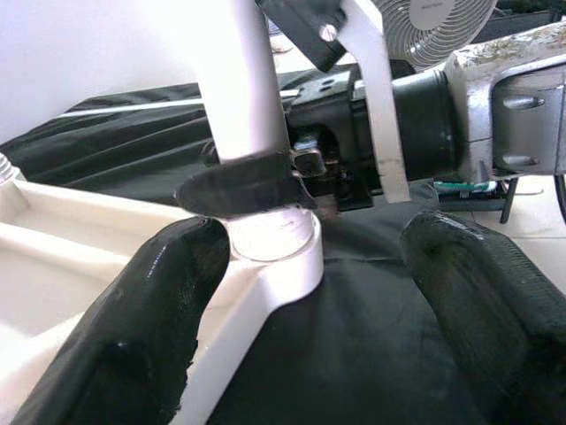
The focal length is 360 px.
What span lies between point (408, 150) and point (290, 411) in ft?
0.400

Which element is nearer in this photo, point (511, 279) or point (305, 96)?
point (511, 279)

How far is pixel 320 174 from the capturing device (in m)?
0.143

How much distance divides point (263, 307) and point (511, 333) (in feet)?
0.466

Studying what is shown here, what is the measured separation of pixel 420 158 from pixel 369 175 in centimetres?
2.1

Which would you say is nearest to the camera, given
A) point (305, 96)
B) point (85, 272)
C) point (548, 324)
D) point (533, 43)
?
point (548, 324)

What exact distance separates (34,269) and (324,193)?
211 mm

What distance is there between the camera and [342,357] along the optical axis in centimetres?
17.4

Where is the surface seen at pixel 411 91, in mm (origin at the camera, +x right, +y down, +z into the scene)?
(48, -46, 137)

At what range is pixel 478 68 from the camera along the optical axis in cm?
12.2

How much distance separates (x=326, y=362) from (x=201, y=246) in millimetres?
116

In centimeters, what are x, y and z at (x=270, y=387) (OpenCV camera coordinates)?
(-0.7, 8.1, 16.7)

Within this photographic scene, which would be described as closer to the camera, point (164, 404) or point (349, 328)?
point (164, 404)

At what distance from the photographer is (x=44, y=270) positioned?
0.781ft

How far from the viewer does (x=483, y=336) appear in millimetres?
68

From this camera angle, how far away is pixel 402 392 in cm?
15.4

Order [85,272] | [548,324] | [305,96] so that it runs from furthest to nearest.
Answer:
[85,272] > [305,96] > [548,324]

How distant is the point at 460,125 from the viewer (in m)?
0.133

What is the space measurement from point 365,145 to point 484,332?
0.090 metres

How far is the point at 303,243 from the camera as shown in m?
0.187

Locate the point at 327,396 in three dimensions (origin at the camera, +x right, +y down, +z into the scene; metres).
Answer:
(0.018, 0.082, 0.160)

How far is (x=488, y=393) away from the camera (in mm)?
66

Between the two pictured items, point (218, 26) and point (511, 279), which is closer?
point (511, 279)
